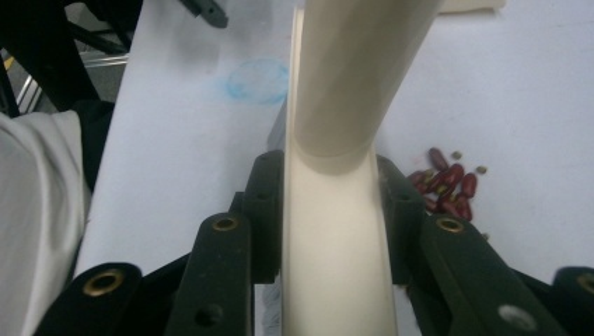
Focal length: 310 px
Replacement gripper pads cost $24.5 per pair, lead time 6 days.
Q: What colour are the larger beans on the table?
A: Dark red
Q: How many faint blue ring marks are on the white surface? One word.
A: One
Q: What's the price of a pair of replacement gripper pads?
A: $24.5 per pair
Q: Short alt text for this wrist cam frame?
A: Gripper holding a cream object over a table
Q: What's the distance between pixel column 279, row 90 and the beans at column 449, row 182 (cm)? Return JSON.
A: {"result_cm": 12.6}
